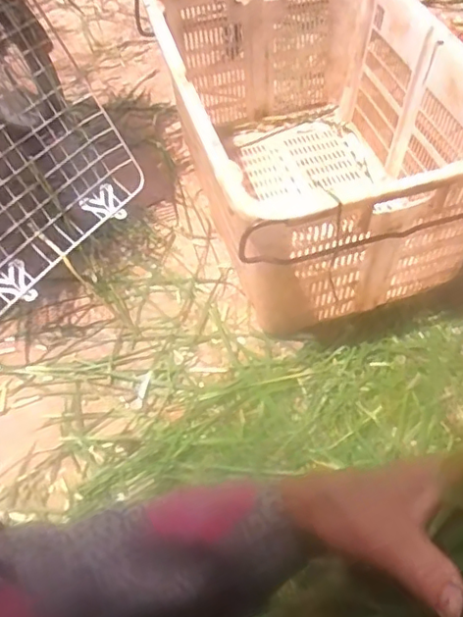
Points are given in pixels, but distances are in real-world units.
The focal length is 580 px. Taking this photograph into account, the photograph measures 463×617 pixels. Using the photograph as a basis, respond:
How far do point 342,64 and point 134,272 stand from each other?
2.326 ft

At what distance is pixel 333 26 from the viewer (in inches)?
52.61

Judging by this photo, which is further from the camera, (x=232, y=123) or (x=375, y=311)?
(x=232, y=123)

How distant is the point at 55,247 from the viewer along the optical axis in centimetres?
106.1

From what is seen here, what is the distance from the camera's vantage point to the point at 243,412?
978mm

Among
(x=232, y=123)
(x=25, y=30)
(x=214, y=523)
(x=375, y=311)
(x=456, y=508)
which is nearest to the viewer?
(x=456, y=508)

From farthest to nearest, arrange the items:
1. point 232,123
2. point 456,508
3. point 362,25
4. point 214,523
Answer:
point 232,123 → point 362,25 → point 214,523 → point 456,508

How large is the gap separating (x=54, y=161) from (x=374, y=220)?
22.85 inches

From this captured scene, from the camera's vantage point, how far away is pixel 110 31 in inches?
69.24

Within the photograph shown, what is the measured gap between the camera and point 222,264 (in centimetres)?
121.2

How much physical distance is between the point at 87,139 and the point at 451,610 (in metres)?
1.006

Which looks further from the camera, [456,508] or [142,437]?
[142,437]

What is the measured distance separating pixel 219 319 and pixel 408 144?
1.792 feet

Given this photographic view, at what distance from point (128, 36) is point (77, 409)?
121.0 centimetres

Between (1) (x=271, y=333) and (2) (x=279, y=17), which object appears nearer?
(1) (x=271, y=333)

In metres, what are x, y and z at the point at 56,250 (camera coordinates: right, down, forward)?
(-0.316, -0.106, 1.064)

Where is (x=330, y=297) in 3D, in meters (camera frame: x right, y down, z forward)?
(0.173, -0.019, 1.012)

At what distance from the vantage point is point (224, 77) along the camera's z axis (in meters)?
1.369

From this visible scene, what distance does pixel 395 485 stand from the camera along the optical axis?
1.072 feet

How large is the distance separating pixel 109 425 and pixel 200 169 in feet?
2.139

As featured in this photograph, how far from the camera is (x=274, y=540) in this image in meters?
0.346

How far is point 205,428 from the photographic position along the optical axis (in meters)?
0.965

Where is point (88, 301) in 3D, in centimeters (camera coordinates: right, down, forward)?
(-27.8, -1.5, 114.9)
